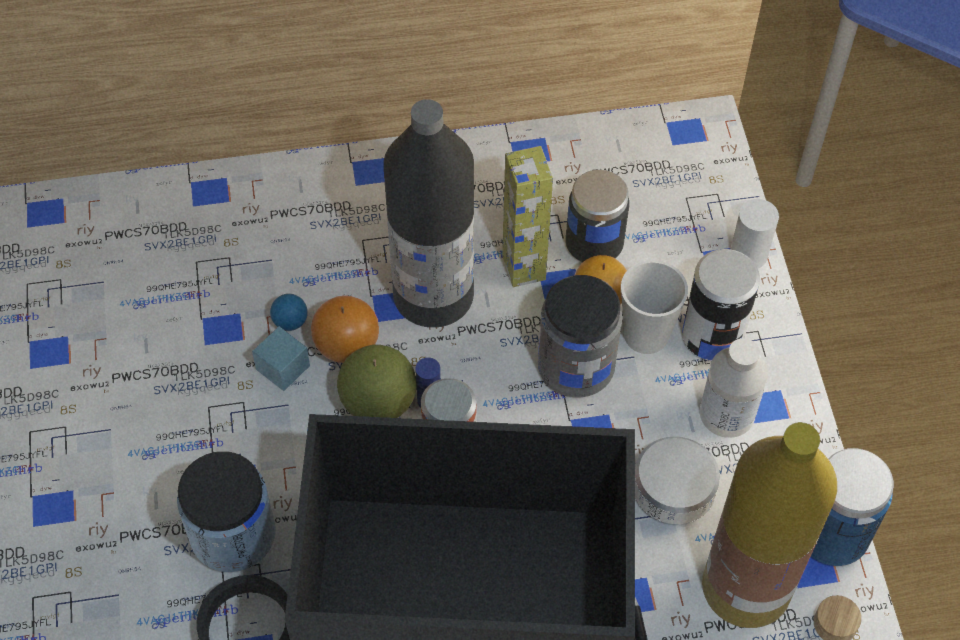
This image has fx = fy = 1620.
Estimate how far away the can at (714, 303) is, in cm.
162.0
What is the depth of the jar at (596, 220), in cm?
177.2
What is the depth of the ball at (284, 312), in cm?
170.8
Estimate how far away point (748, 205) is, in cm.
173.9
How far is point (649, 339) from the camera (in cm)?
169.5
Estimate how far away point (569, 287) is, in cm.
162.8
